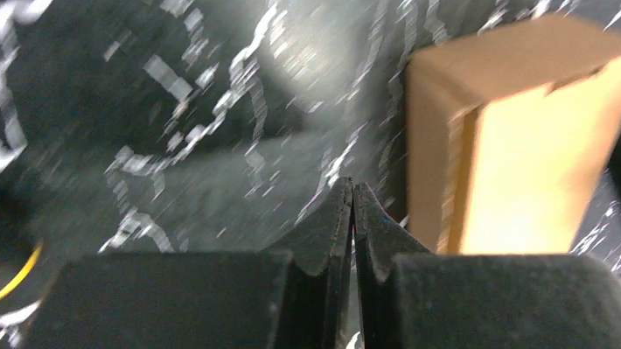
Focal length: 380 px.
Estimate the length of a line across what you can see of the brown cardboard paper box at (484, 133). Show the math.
Physical span ≈ 10.8 cm
Edge pixels: (408, 133), (617, 133)
Span in the image = 617 - 408 = 209 px
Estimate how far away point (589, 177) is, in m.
0.20
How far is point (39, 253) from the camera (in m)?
0.14
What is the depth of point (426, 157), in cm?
17.7
